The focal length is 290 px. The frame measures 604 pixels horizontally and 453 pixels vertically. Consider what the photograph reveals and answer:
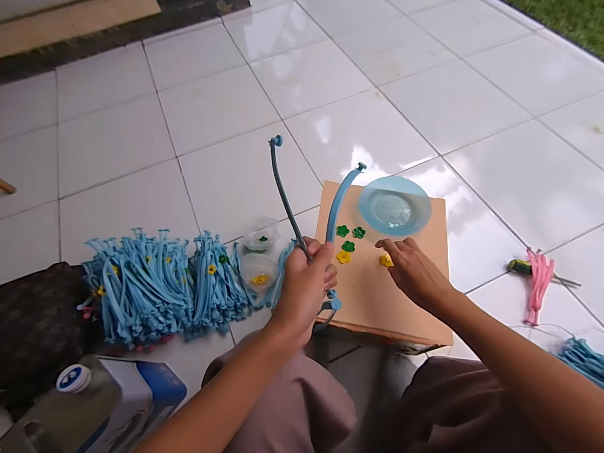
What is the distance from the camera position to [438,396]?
0.394 meters

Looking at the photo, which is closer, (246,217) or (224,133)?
(246,217)

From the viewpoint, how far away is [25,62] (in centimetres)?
113.9

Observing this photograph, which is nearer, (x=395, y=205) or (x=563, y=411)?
(x=563, y=411)

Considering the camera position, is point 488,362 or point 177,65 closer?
point 488,362

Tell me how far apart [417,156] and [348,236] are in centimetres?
65.2

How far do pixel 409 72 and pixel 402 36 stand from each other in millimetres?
188

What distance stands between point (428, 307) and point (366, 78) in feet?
3.433

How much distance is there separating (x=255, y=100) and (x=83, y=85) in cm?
68.8

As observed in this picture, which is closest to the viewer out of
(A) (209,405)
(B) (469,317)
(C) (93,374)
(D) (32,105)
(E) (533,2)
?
(A) (209,405)

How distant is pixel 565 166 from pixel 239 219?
1.308 m

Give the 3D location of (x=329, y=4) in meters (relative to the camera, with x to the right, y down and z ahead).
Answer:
(0.151, -1.242, 1.600)

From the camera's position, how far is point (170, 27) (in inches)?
52.21

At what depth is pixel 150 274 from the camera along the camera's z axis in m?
0.638

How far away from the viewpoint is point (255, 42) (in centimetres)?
153.8

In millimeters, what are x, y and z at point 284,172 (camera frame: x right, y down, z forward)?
(-61, -181, 966)

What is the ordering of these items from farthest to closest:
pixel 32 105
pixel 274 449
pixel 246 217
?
pixel 32 105
pixel 246 217
pixel 274 449

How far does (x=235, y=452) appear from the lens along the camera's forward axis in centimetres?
27.3

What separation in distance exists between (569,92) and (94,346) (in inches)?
70.75

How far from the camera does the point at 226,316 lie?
672 millimetres

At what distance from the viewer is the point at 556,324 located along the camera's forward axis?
64.4 centimetres

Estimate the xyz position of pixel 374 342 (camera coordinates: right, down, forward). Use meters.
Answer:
(0.165, 0.263, 0.650)

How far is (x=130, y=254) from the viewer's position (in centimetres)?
63.3
